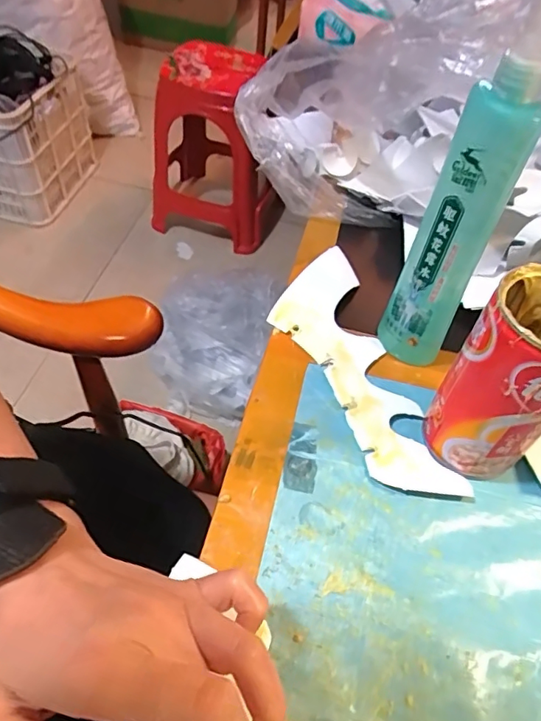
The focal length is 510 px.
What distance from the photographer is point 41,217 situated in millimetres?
1510

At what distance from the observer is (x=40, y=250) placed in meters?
1.529

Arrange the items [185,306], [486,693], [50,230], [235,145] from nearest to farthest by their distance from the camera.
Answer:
[486,693] → [185,306] → [235,145] → [50,230]

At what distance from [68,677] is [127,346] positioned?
14.75 inches

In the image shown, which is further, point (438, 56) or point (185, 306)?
point (185, 306)

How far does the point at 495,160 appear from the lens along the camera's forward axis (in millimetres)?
275

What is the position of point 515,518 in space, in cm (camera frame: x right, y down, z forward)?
(14.9, 9.6, 29.4)

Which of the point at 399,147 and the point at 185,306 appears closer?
the point at 399,147

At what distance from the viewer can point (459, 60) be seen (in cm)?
34.0

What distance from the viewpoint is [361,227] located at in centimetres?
47.3

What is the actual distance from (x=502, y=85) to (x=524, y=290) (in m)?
0.098

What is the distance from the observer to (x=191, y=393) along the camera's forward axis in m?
1.195

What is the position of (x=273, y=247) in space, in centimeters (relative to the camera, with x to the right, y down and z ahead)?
(1.2, -34.8, 162.5)

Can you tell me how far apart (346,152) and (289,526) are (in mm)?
354

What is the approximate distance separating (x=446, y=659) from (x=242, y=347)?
975 millimetres

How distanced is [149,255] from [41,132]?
0.393 meters

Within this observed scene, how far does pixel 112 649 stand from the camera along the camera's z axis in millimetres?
173

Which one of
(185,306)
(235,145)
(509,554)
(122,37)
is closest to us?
(509,554)

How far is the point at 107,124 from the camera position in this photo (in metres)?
1.748

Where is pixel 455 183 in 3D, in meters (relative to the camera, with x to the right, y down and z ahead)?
(0.100, -0.094, 0.275)

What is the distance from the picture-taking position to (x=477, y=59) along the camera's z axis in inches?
13.10

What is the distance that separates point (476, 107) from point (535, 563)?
0.245 metres

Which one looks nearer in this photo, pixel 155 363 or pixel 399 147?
pixel 399 147
